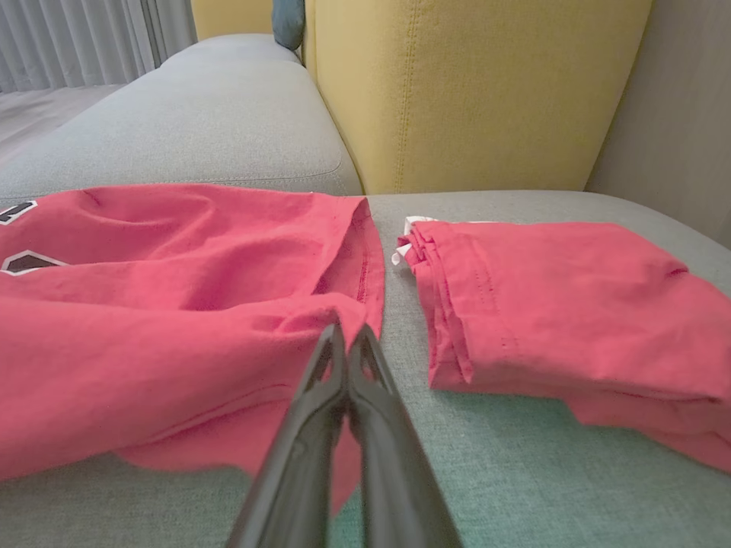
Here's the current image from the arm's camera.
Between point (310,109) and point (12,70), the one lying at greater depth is point (12,70).
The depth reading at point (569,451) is 0.156 m.
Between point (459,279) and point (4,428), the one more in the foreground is point (4,428).
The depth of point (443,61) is 0.433 m.
